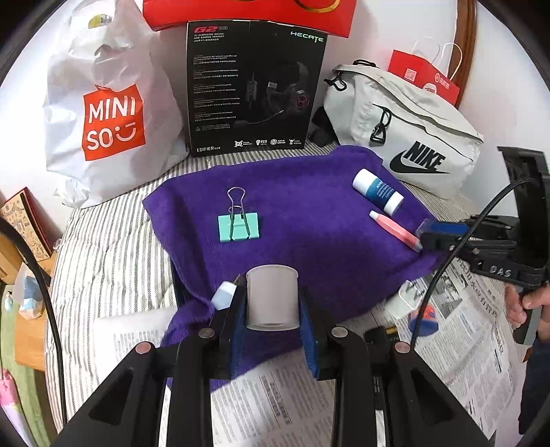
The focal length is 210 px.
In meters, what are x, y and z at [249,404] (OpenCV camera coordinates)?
(-0.018, 0.130, 0.127)

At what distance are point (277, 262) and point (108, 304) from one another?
18.4 centimetres

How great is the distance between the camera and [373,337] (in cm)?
15.9

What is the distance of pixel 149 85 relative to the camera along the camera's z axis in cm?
15.4

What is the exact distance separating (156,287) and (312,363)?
17.2cm

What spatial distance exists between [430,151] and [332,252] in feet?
0.98

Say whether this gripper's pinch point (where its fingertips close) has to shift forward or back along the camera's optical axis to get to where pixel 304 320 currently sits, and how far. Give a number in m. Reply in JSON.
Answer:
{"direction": "back", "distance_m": 0.036}

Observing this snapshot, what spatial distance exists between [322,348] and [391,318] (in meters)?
0.16

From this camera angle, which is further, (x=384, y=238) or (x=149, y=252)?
(x=384, y=238)

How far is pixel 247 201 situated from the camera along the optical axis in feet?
0.85

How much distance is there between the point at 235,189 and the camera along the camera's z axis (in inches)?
10.22

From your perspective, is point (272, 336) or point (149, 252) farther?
point (149, 252)

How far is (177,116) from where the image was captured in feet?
0.82

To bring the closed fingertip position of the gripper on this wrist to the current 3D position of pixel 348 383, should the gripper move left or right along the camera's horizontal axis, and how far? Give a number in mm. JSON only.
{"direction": "right", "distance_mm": 24}

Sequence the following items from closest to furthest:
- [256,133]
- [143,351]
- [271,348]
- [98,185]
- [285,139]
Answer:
[143,351] → [271,348] → [98,185] → [256,133] → [285,139]

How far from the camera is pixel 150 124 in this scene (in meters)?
0.20

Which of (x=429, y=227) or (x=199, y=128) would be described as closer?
(x=429, y=227)

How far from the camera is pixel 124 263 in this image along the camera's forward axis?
7.59 inches

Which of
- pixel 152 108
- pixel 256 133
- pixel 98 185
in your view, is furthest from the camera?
pixel 256 133

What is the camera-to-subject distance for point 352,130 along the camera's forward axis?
1.055ft

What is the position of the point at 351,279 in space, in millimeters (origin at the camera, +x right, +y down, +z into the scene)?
(82, 42, 205)

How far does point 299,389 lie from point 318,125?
475 mm

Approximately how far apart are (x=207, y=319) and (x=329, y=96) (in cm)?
42.8

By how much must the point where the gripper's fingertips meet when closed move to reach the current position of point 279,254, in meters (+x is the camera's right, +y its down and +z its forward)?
(0.009, -0.019, 0.085)

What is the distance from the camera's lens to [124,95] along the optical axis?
0.14 metres

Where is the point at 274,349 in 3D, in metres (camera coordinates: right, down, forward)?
(0.002, 0.090, 0.155)

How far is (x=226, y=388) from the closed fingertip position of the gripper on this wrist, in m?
0.09
